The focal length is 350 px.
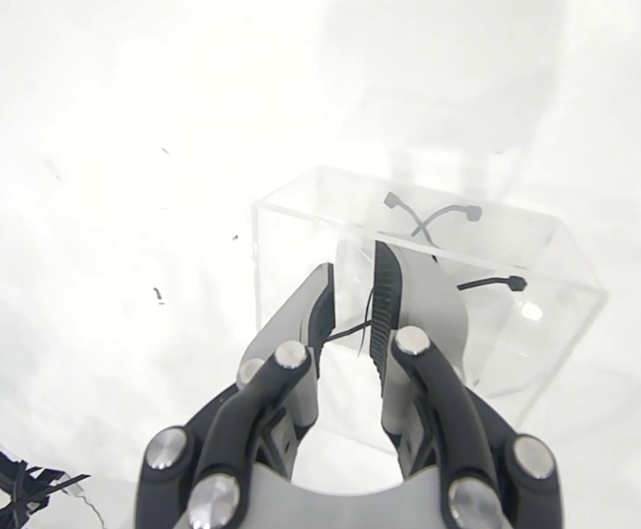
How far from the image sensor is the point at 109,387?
11.65 inches

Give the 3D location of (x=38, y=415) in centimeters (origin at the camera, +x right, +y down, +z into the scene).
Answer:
(-29.7, 16.1, 39.1)

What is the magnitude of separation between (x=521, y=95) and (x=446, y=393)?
0.09 metres

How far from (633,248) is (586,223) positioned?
17mm

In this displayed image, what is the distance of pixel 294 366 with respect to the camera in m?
0.08

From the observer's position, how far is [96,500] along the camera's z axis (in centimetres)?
312.7

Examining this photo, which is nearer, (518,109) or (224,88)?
(518,109)

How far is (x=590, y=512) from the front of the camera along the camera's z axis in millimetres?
163

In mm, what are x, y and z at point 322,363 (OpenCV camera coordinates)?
(2, 53, 184)

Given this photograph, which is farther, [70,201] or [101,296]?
[101,296]

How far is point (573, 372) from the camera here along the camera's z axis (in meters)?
0.13

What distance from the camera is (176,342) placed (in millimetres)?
227

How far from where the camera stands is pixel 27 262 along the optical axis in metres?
0.24

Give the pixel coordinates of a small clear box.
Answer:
[288,250]

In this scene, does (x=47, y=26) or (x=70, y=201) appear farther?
(x=70, y=201)

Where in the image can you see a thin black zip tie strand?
(350, 328)

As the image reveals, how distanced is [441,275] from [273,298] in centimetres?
9.7

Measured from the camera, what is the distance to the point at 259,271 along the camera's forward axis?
16.9 centimetres

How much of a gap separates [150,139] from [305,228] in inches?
3.12
